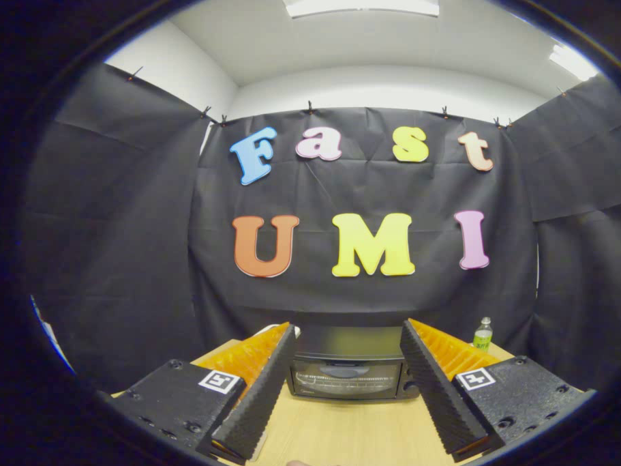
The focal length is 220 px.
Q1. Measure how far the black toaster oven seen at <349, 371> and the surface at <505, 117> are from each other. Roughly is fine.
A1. 198 centimeters

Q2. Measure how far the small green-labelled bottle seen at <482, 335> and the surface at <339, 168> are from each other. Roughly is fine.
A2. 98 centimeters

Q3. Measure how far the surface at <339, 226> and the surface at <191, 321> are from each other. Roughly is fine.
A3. 89 centimeters

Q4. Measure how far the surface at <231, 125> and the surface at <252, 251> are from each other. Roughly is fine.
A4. 99 centimeters

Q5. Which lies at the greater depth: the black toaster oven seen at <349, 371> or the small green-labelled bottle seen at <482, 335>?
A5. the small green-labelled bottle

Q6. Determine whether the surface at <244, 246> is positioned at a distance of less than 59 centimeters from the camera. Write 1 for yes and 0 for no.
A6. 0

